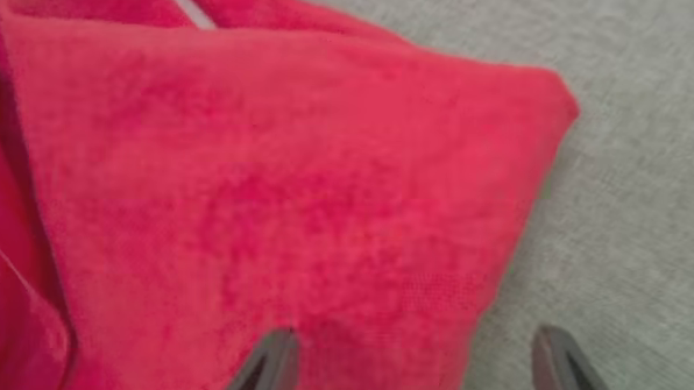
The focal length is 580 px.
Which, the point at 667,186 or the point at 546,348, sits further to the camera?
the point at 667,186

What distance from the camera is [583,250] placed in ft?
0.464

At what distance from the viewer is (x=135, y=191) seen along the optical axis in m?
0.129

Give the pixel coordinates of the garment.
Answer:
[216,211]

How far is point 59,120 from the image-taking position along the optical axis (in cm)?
12.9

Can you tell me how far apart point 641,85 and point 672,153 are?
2.2 centimetres

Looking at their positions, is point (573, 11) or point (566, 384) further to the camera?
point (573, 11)

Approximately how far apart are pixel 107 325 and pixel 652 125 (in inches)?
5.69

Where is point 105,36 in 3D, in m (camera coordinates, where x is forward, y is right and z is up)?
(0.128, -0.050, 0.033)

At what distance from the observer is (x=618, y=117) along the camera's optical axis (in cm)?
15.2

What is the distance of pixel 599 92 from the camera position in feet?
0.512

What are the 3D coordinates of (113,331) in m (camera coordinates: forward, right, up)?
(0.131, -0.052, -0.031)

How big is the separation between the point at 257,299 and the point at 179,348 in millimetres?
22

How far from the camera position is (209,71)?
0.413ft

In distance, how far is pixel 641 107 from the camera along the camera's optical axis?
15.1 centimetres

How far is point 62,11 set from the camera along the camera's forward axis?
13.8 cm

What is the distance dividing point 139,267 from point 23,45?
52 millimetres
